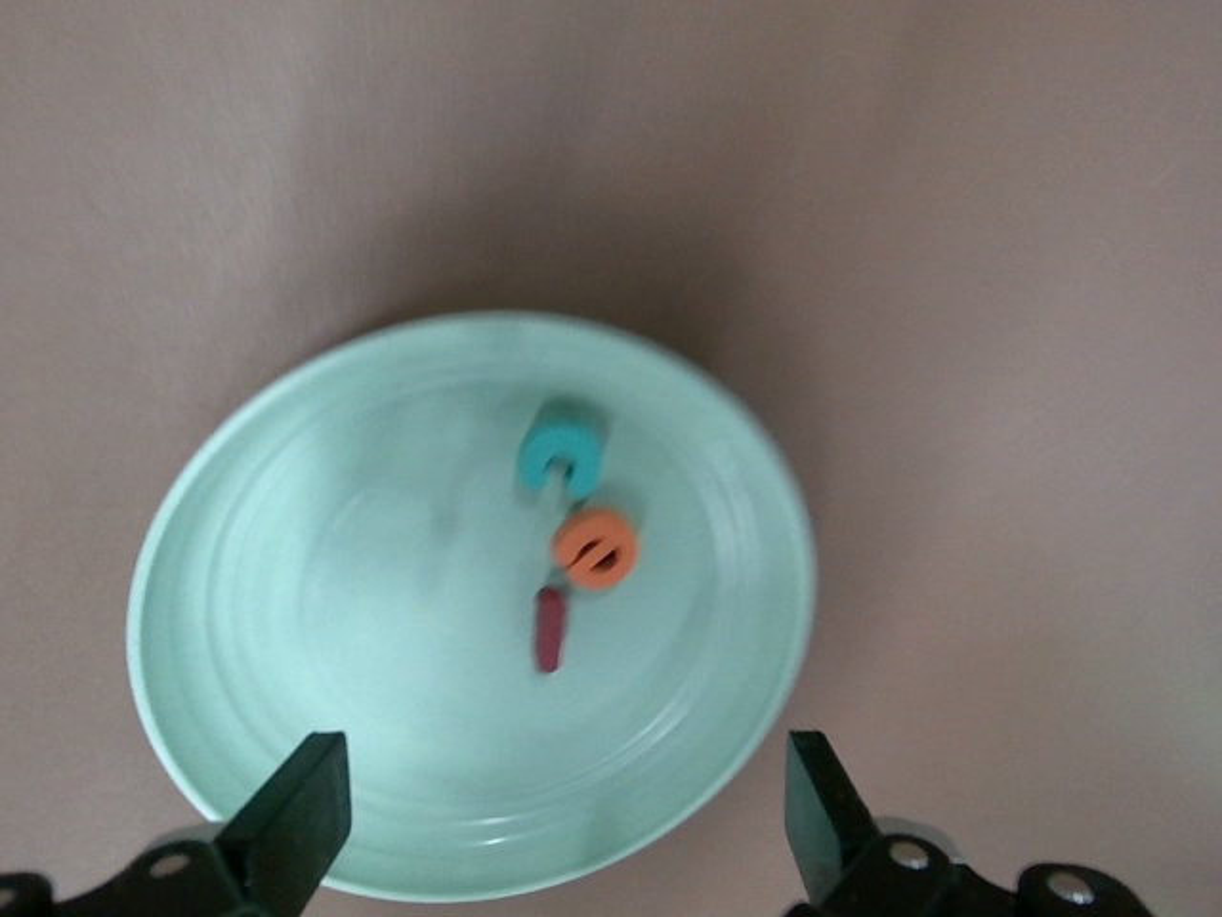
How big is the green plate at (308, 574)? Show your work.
True span ~ 19.5 cm
Opposite edges: (151, 745), (788, 472)
Apparent span = sqrt((788 - 151)**2 + (745 - 472)**2) = 693 px
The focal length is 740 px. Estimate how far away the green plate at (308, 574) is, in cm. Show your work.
Distance = focal length * true span / apparent span = 740 * 19.5 / 693 = 20.8 cm
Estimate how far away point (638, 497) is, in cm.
23.7
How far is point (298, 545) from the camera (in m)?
0.217
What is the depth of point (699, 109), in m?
0.210
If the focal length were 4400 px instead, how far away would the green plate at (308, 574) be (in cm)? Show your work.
Distance = focal length * true span / apparent span = 4400 * 19.5 / 693 = 123.8 cm
